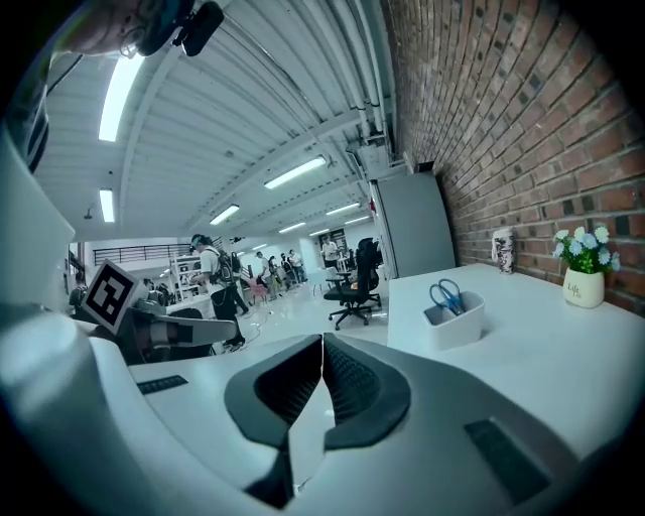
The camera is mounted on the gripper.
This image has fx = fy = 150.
Prompt: By what amount is the spot at (379, 316) deeper than the scissors @ (443, 293) (feet)?
Response: ~5.4 ft

Prompt: delta depth the spot at (303, 270) vs the spot at (374, 295) (feet)?
Response: ~5.4 ft

Prompt: distance the spot at (320, 224) and the scissors @ (443, 293)
Use feet.
Response: ~13.0 ft

Prompt: The spot at (362, 273) is further than the spot at (441, 144) by how much (feet)?
Response: ~4.2 ft

Prompt: Depth reading at the box @ (454, 325) (feet)?
Response: ~0.7 ft

Prompt: Now find how far the box @ (454, 325) is from the spot at (274, 228). Use feet.
Response: ~14.9 ft

